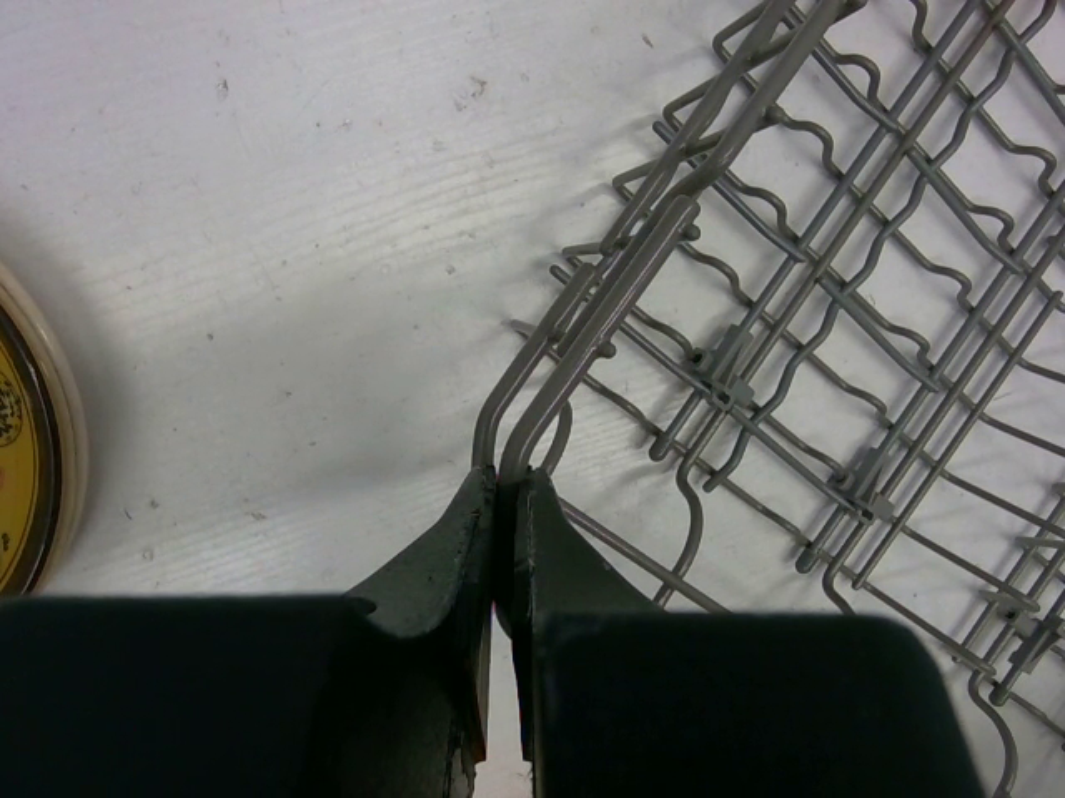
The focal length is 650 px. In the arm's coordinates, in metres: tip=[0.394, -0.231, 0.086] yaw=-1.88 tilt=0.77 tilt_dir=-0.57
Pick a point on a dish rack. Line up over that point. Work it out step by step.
Dish rack: at (889, 142)
Going straight down, the gripper lands at: (460, 452)
Gap right in the image: about 0.158 m
Gap up in the image: about 0.112 m
Image right, in the arm's axes = (cos(yaw), sin(yaw)) = (cos(-1.88), sin(-1.88)) = (-0.304, -0.953)
Image up, in the arm's axes = (-sin(yaw), cos(yaw)) = (0.953, -0.304)
Move = gap right * image right + gap up * image up = 0.158 * (-0.304, -0.953) + 0.112 * (0.953, -0.304) = (0.059, -0.185) m
Target = tip + move = (0.394, -0.231) + (0.059, -0.185) = (0.453, -0.416) m
Distance to move = sqrt(0.059^2 + (-0.185)^2) = 0.194 m
Lined up before moving (within 0.02 m)? 0.194 >= 0.02, so no
